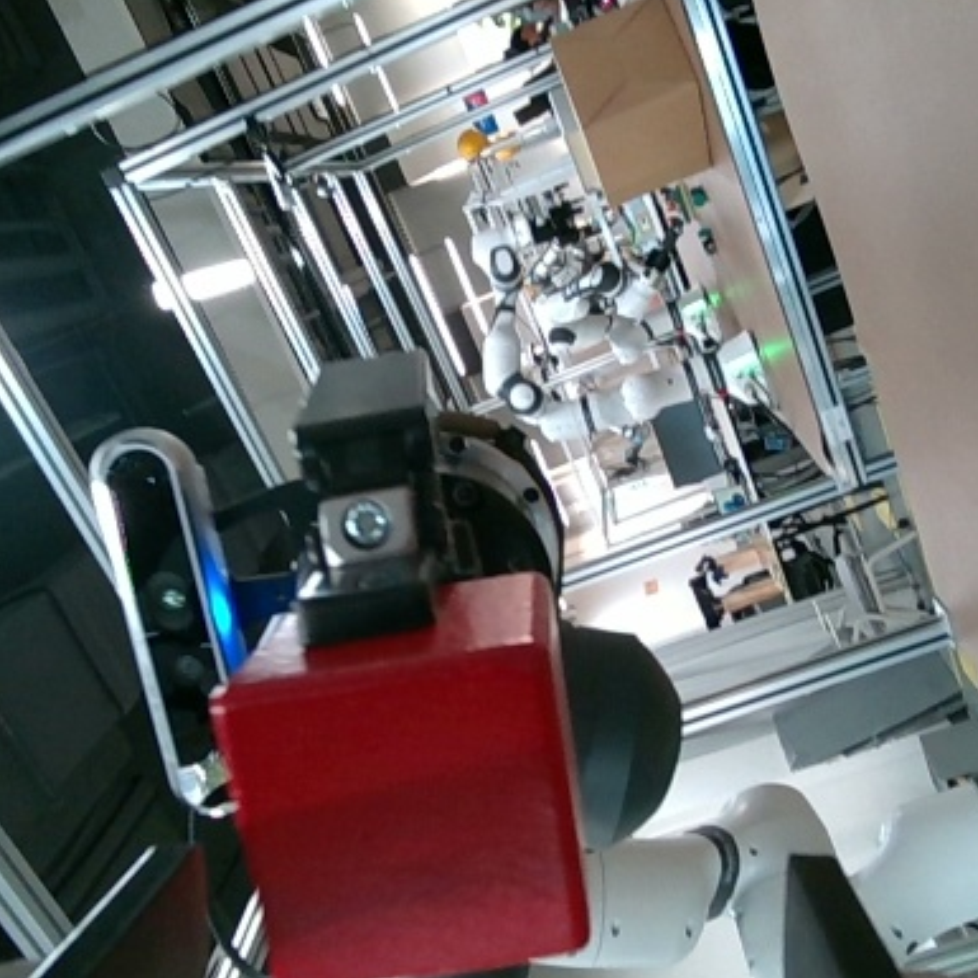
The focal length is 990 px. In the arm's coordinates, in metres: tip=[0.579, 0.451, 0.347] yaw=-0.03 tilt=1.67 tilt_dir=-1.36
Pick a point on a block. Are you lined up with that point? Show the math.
Block: pixel (397, 781)
Spot straight below the gripper: (503, 872)
Error right in the picture ≈ -0.022 m
Error up in the picture ≈ -0.002 m
Picture right, in the arm's axes = (cos(yaw), sin(yaw)) = (cos(-0.03), sin(-0.03)) = (1.000, -0.030)
Picture up, in the arm's axes = (-sin(yaw), cos(yaw)) = (0.030, 1.000)
Move = error right × picture right + error up × picture up = -0.022 × (1.000, -0.030) + (-0.002) × (0.030, 1.000) = (-0.022, -0.001) m
New position = tip + move = (0.579, 0.451) + (-0.022, -0.001) = (0.557, 0.450) m
Length of the move = √((-0.022)² + (-0.001)²) = 0.022 m
Lined up (within 0.02 m)? 0.022 ≥ 0.02, so no
